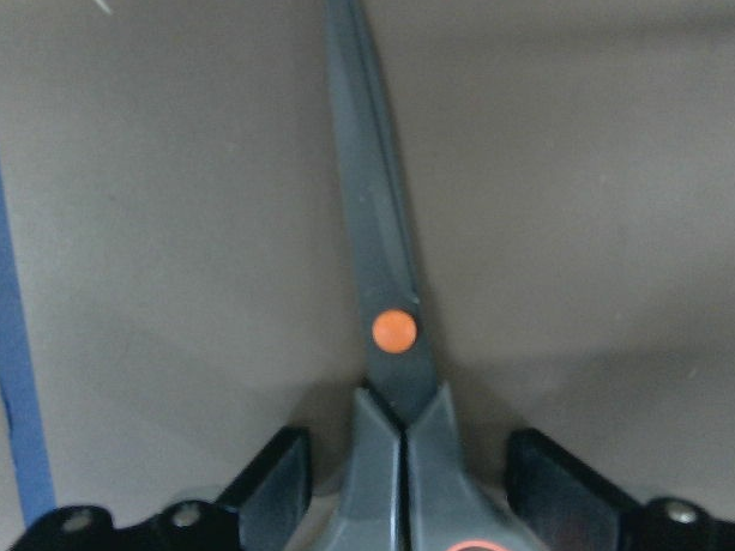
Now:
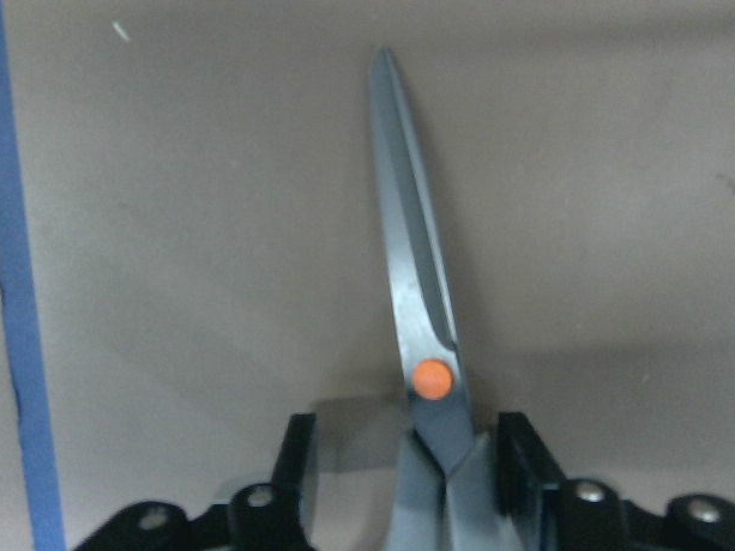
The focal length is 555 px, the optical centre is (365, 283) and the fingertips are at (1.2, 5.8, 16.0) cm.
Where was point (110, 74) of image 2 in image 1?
[93, 51]
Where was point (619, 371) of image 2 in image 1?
[661, 378]
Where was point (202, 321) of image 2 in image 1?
[200, 323]
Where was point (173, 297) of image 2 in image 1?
[169, 297]
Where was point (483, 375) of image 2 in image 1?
[496, 385]
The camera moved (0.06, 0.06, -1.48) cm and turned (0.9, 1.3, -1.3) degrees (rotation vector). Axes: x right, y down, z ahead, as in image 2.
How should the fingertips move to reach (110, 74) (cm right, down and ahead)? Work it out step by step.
In image 1: (93, 51)
Lens distortion: small
Without the rotation = (93, 51) rotated by (-0.9, -1.3, 1.3) degrees = (84, 52)
Parallax in x = 84 − 110 = -26 px
Pixels from centre = 84 − 365 = -281 px
Depth = (focal length × move right − pixels from centre × move ahead) ÷ parallax = (555 × 0.06 − (-281) × (-1.48)) ÷ (-26) = (33.3 − 415.88) ÷ (-26) = -382.58 ÷ (-26) = 14.7 cm
Right of the camera = (x − centre x) × depth ÷ focal length = (110 − 365) × 14.7 ÷ 555 = -6.8 cm
Down from the camera = (y − centre y) × depth ÷ focal length = (74 − 283) × 14.7 ÷ 555 = -5.5 cm
From the fingertips = (right, down, depth) − fingertips = (-6.8, -5.5, 14.7) − (1.2, 5.8, 16.0) = (-8.0, -11.3, -1.3) cm
Is that point where the fingertips would close? no
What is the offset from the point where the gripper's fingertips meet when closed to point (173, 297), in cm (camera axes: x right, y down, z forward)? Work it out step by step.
In image 1: (169, 297)
Lens distortion: small
Without the rotation = (169, 297) rotated by (-0.9, -1.3, 1.3) degrees = (154, 301)
Parallax in x = 154 − 173 = -19 px
Pixels from centre = 154 − 365 = -211 px
Depth = (focal length × move right − pixels from centre × move ahead) ÷ parallax = (555 × 0.06 − (-211) × (-1.48)) ÷ (-19) = (33.3 − 312.28) ÷ (-19) = -278.98 ÷ (-19) = 14.7 cm
Right of the camera = (x − centre x) × depth ÷ focal length = (173 − 365) × 14.7 ÷ 555 = -5.1 cm
Down from the camera = (y − centre y) × depth ÷ focal length = (297 − 283) × 14.7 ÷ 555 = 0.4 cm
From the fingertips = (right, down, depth) − fingertips = (-5.1, 0.4, 14.7) − (1.2, 5.8, 16.0) = (-6.3, -5.4, -1.3) cm
Is that point where the fingertips would close? no
